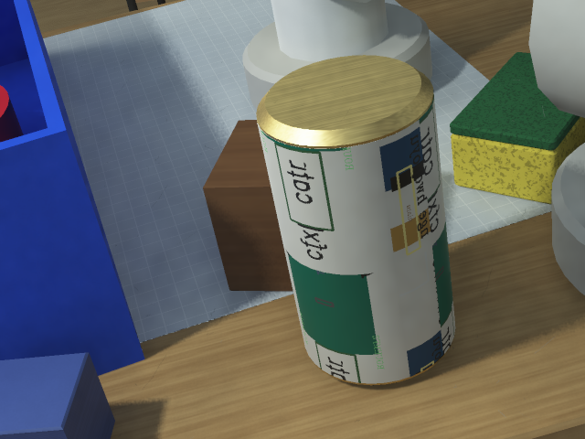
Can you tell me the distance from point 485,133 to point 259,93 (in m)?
0.170

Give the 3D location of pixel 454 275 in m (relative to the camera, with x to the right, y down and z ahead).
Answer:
(0.076, 0.026, 0.442)

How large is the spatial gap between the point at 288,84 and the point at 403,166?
58 mm

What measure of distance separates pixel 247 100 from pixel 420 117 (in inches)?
12.15

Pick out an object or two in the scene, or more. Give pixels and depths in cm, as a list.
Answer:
- can (362, 215): 33.9 cm

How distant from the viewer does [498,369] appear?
0.388 m

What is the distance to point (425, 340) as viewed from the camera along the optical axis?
380 millimetres

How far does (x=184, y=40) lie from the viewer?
72.9 centimetres

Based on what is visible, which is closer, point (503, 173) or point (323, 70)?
point (323, 70)

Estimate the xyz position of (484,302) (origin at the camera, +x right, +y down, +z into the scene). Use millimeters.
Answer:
(86, 37, 423)

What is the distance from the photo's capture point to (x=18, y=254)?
0.383m

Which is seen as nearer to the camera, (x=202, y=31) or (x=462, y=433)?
(x=462, y=433)

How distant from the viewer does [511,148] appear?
0.467 m

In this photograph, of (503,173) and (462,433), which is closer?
(462,433)

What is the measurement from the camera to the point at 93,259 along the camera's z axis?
0.395 meters

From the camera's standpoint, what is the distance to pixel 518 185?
1.566 ft

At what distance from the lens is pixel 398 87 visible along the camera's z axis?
0.342 meters

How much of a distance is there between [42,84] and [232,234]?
0.354ft
